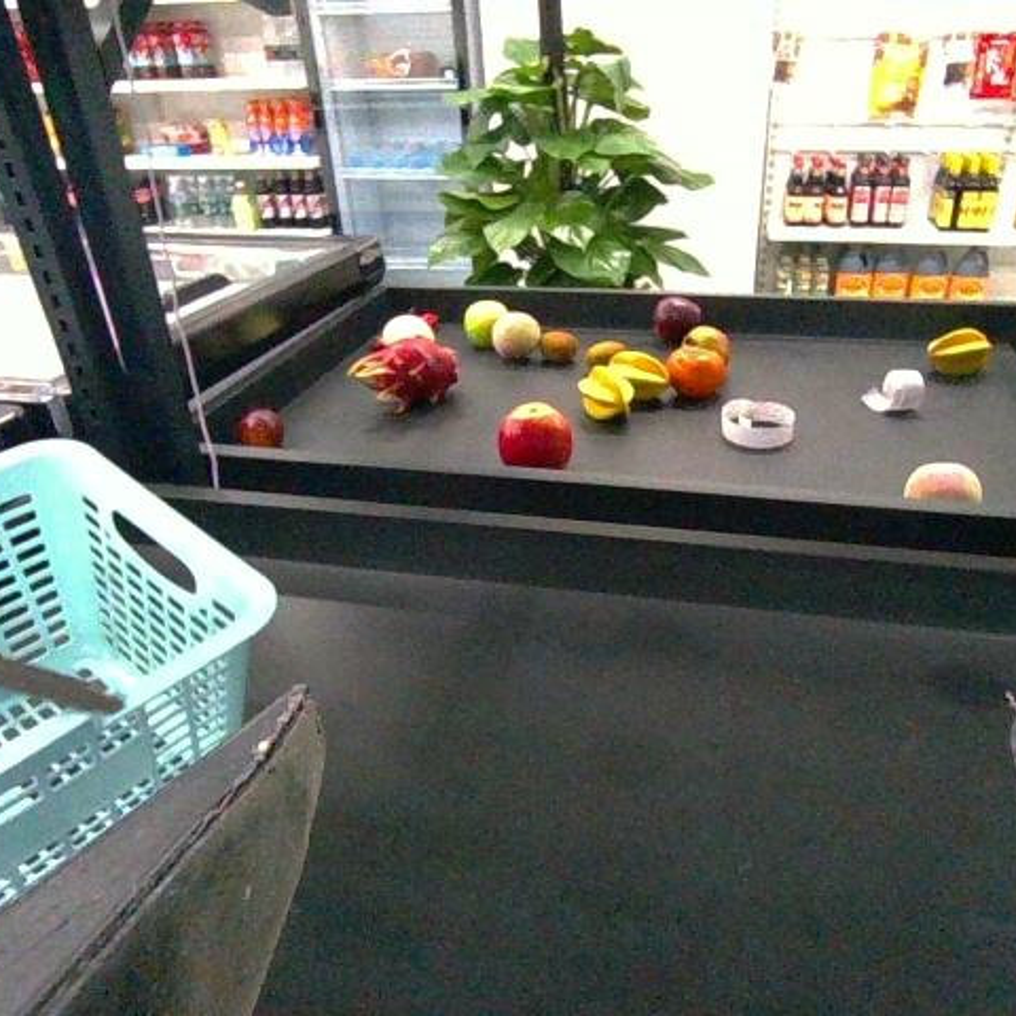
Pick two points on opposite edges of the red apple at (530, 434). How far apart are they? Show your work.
Real size: about 9.6 cm
Edge pixels: (498, 434), (572, 434)
Size in the image = 572 - 498 = 74 px
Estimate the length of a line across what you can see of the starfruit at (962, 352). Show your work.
Real size: about 9.5 cm
Edge pixels: (928, 352), (991, 352)
Size in the image = 991 - 928 = 63 px
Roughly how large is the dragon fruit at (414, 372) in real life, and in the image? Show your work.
Real size: about 14.4 cm
Edge pixels: (369, 386), (456, 360)
Size in the image = sqrt((456 - 369)^2 + (386 - 360)^2) = 91 px
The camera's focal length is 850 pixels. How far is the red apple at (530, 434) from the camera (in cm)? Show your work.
Depth = focal length * real size / size in the image = 850 * 9.6 / 74 = 110.3 cm
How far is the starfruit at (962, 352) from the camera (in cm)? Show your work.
Depth = focal length * real size / size in the image = 850 * 9.5 / 63 = 128.2 cm
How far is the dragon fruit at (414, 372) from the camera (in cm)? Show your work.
Depth = focal length * real size / size in the image = 850 * 14.4 / 91 = 134.5 cm
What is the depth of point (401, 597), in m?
0.857
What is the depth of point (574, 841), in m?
0.601
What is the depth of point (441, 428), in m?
1.234
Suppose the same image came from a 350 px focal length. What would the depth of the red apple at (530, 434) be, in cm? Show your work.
Depth = focal length * real size / size in the image = 350 * 9.6 / 74 = 45.4 cm
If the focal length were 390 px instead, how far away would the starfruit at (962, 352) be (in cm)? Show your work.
Depth = focal length * real size / size in the image = 390 * 9.5 / 63 = 58.8 cm
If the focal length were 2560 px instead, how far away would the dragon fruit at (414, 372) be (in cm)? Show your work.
Depth = focal length * real size / size in the image = 2560 * 14.4 / 91 = 405.1 cm
